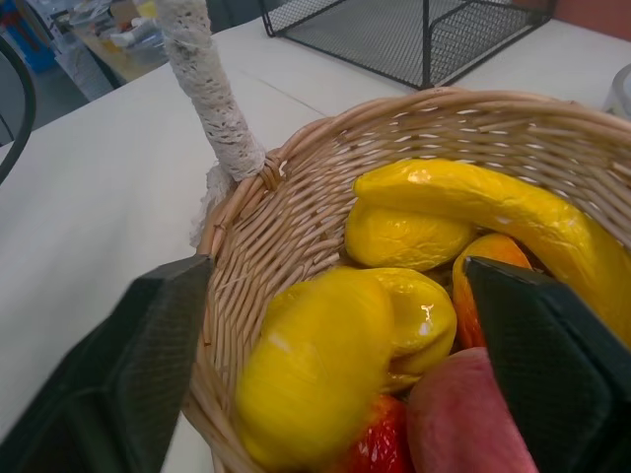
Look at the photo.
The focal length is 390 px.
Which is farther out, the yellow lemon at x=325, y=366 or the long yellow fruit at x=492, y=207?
The long yellow fruit.
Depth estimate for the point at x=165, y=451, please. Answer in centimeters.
7.1 centimeters.
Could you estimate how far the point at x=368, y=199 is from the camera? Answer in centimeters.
19.6 centimeters.
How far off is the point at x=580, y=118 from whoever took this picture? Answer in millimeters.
178 millimeters.
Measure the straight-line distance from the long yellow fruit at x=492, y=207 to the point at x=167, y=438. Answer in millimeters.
168 millimeters.
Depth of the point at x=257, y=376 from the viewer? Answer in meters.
0.127 meters.
